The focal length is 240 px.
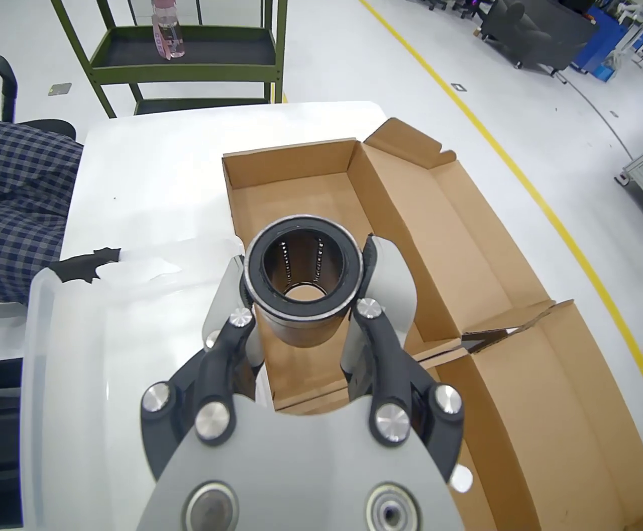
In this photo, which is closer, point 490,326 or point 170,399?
point 170,399

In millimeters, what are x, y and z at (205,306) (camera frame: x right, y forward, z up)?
(-137, 307, -65)

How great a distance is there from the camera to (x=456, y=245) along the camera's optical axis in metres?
0.368

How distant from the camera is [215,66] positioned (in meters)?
0.773

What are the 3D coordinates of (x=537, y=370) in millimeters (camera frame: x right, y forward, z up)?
(289, 281, -147)

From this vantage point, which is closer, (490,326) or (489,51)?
(490,326)

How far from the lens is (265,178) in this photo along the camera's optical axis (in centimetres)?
38.4

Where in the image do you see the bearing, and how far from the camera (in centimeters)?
(301, 322), 9.7 centimeters

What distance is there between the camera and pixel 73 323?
27.4 cm

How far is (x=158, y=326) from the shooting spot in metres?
0.290

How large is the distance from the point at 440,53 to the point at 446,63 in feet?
0.574

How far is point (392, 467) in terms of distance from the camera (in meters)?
0.049

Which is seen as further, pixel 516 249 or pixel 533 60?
pixel 533 60

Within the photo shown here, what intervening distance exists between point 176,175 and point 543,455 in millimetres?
604

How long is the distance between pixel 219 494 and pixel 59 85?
7.132 feet

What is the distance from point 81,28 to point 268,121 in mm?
2463

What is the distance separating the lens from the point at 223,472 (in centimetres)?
4.8

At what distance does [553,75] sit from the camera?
2269mm
